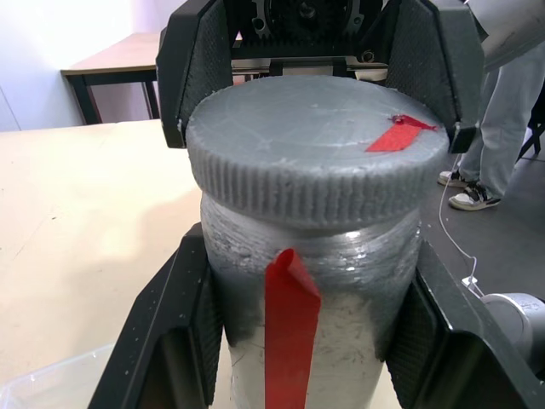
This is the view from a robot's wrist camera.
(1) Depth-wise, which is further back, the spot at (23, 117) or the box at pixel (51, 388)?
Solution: the spot at (23, 117)
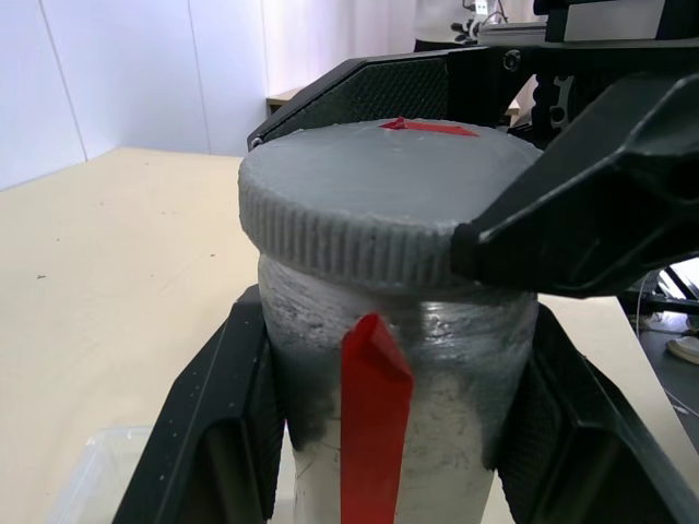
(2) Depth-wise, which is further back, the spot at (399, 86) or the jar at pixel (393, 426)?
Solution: the spot at (399, 86)
